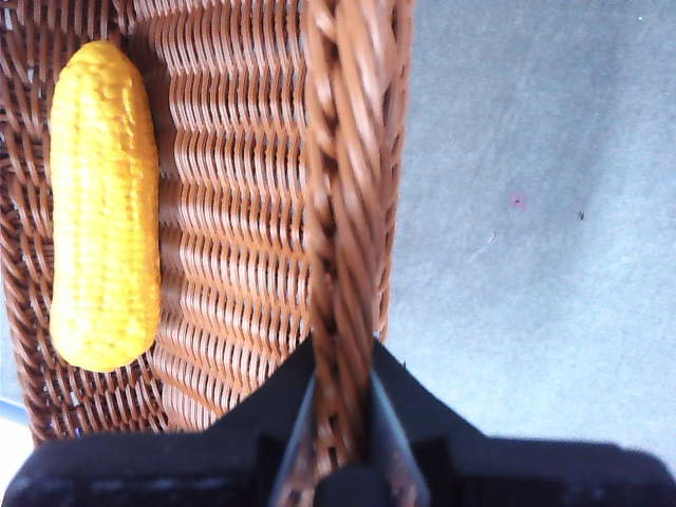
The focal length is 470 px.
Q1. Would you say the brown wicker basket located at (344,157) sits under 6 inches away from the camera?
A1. yes

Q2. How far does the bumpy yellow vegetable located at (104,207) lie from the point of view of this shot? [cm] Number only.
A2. 20

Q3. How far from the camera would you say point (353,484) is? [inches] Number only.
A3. 3

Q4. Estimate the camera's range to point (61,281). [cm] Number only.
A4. 21

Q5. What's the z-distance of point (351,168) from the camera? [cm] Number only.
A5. 10

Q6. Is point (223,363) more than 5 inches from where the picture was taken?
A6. yes

